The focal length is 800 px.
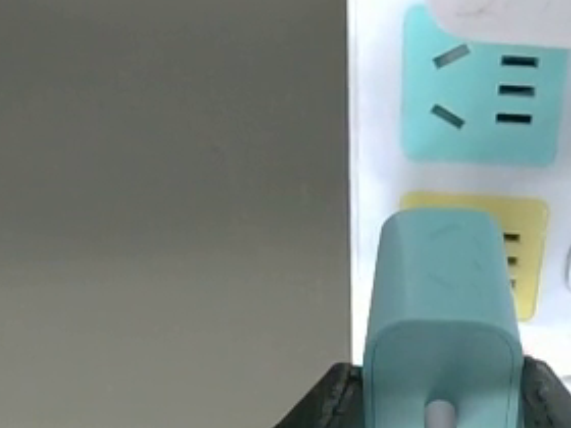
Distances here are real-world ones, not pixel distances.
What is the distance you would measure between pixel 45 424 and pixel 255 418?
0.07 meters

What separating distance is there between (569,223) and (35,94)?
0.14 meters

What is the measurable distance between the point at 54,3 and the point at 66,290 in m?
0.09

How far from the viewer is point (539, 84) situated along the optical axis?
0.535 feet

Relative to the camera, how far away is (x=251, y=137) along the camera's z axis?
21.7 cm

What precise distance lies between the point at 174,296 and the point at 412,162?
9.8 centimetres

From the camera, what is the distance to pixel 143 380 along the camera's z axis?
0.866 ft

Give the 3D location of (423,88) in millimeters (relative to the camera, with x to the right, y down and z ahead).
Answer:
(29, -27, 169)

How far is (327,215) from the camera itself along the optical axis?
8.76 inches

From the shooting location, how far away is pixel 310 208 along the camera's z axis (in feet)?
0.73

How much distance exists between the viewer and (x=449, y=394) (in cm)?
13.3

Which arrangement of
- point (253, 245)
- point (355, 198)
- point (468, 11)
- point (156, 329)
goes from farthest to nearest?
point (156, 329), point (253, 245), point (355, 198), point (468, 11)

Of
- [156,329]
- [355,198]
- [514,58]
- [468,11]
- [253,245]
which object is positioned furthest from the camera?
[156,329]

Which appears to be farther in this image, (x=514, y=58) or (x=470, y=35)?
(x=514, y=58)

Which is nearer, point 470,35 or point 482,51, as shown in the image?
point 470,35

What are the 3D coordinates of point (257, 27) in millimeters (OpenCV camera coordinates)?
(-6, -45, 203)

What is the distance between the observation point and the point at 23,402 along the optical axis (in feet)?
0.92

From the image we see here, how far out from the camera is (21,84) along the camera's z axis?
0.23m

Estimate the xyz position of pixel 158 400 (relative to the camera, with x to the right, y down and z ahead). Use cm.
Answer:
(-4.1, 6.1, 26.7)

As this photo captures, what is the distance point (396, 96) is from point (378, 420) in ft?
0.23

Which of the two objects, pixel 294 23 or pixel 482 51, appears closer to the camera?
pixel 482 51

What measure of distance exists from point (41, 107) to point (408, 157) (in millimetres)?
103

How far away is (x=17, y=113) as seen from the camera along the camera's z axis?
0.23 metres
